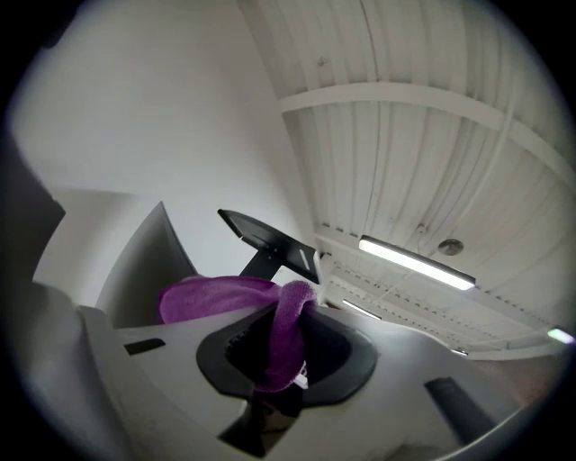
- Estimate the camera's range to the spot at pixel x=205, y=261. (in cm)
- 88.5 centimetres
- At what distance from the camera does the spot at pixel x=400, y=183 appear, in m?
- 0.954 metres
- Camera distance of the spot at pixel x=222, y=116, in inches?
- 25.0 inches
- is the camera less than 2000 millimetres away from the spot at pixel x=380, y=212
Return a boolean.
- True
